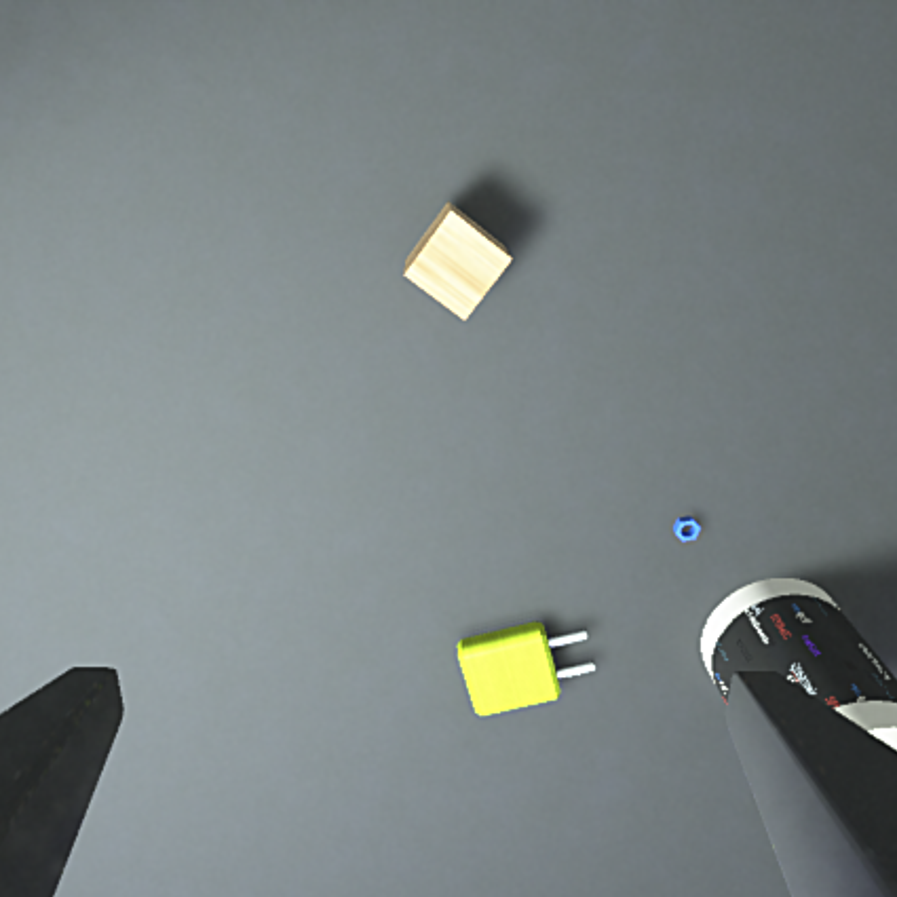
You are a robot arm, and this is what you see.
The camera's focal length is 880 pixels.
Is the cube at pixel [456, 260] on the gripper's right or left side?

right

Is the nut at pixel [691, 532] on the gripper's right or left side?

right

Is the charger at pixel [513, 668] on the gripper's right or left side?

right

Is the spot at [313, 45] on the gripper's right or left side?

left

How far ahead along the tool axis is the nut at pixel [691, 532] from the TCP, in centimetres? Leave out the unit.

26.3

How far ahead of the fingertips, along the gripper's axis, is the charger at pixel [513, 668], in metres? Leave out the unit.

0.249

